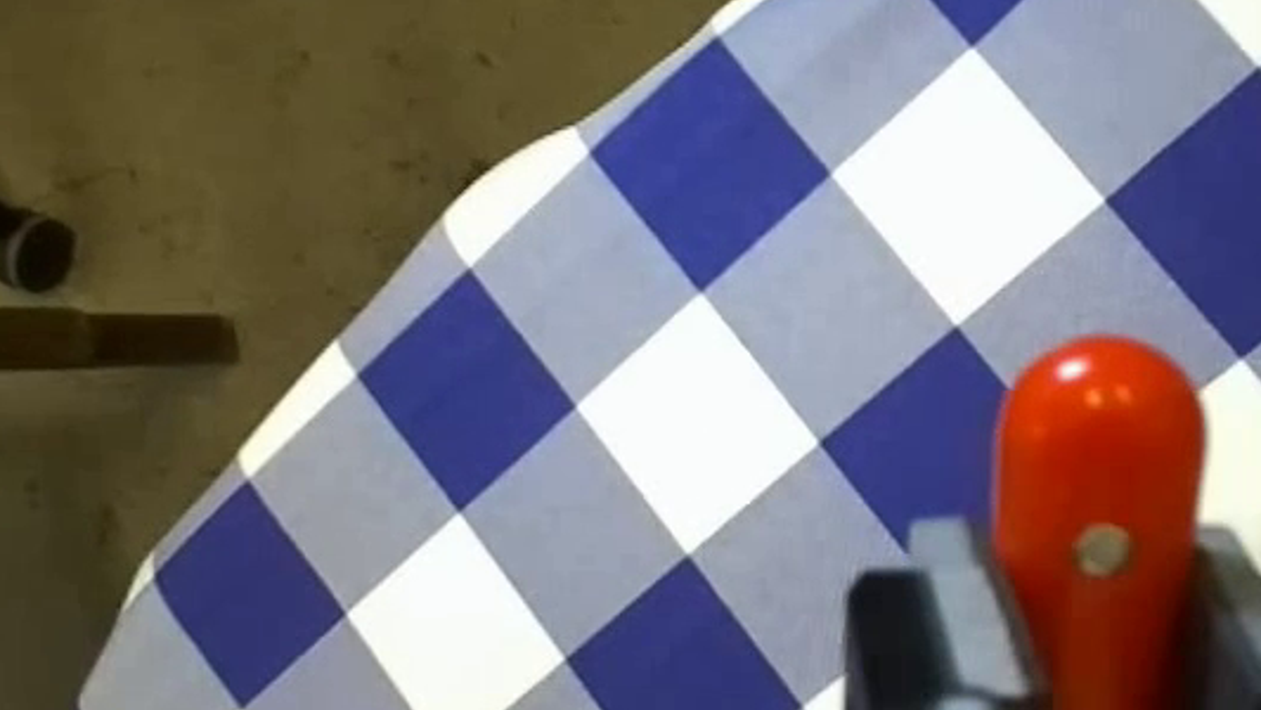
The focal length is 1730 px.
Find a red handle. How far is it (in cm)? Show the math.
Pixel: (1101, 415)
Edge pixels: (1009, 579), (1178, 601)
Size in pixels = √((1178 − 1009)² + (601 − 579)²) = 170 px
Actual size ≈ 1.5 cm
Distance from the camera = focal length × actual size ÷ size in pixels = 1730 × 1.5 ÷ 170 = 15.3 cm
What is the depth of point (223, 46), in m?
1.412
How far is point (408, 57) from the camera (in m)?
1.353
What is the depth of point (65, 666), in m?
1.470
